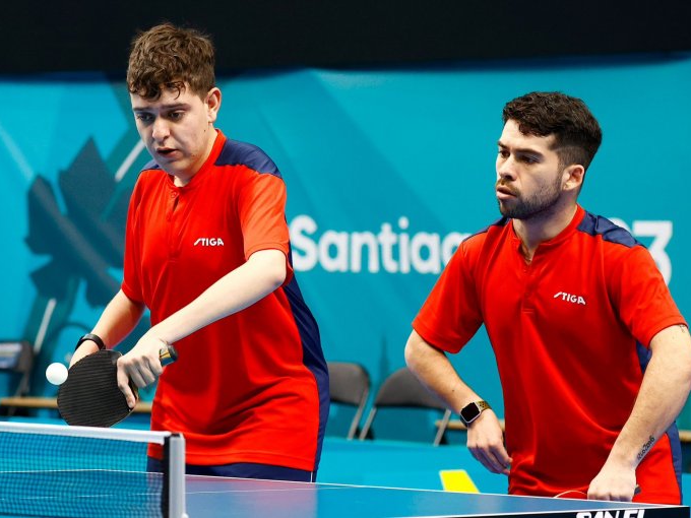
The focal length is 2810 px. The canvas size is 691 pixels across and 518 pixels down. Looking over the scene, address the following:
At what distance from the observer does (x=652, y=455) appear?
292 inches

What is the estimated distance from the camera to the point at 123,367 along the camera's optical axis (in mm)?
6420

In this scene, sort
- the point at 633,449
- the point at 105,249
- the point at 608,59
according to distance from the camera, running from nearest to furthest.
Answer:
the point at 633,449
the point at 608,59
the point at 105,249

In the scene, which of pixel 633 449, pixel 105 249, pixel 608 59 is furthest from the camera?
pixel 105 249

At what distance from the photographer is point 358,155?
18.6 metres

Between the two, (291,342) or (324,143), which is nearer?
(291,342)

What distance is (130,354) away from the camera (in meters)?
6.37

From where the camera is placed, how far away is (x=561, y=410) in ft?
24.4

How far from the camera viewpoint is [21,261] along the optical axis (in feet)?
69.8

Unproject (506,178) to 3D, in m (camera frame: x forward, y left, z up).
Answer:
(7.34, -0.42, 0.21)

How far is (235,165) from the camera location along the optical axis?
296 inches

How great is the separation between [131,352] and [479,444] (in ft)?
4.50

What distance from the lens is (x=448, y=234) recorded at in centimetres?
1800

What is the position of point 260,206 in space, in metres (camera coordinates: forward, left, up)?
(7.21, 0.22, 0.13)

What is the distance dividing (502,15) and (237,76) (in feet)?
8.43

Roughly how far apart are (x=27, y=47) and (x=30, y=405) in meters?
2.82

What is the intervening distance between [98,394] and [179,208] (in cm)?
78

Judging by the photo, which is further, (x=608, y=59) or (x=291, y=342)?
(x=608, y=59)

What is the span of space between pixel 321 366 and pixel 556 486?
74 cm

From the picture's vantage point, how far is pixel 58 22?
20.6m

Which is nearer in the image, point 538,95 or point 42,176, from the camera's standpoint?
point 538,95

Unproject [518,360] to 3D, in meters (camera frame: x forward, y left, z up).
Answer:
(7.56, -0.47, -0.27)

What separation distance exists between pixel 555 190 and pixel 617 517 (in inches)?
59.1
